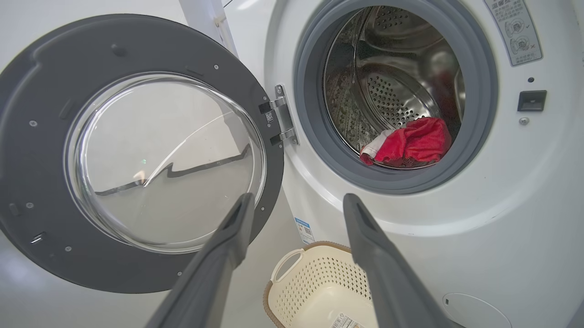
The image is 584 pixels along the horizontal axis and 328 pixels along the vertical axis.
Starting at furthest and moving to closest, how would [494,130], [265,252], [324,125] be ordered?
[265,252] → [324,125] → [494,130]

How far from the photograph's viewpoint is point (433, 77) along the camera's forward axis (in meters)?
0.539

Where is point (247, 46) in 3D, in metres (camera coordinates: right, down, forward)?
(-0.088, -0.233, 0.447)

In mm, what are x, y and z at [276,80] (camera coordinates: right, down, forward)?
(-31, -169, 462)

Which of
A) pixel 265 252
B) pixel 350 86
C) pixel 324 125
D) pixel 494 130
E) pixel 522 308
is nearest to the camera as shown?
pixel 494 130

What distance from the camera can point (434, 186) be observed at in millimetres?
334

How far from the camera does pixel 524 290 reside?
0.928 ft

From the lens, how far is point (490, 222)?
10.97 inches

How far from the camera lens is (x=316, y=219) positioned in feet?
1.915

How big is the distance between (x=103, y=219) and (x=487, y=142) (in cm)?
51.3

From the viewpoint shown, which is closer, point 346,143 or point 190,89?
point 190,89

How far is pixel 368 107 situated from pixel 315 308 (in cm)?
54.7

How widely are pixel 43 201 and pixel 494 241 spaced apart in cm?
58.2

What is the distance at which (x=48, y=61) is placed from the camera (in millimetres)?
245

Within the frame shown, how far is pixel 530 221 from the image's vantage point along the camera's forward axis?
9.63 inches

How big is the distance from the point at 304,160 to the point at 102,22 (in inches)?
16.18

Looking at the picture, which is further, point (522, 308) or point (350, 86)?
point (350, 86)

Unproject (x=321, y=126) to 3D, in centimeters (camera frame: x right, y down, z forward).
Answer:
(6.5, -7.5, 47.7)

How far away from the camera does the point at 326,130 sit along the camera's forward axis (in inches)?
19.07

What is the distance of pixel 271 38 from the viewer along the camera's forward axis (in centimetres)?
40.9

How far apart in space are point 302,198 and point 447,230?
329mm

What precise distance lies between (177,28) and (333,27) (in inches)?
9.52
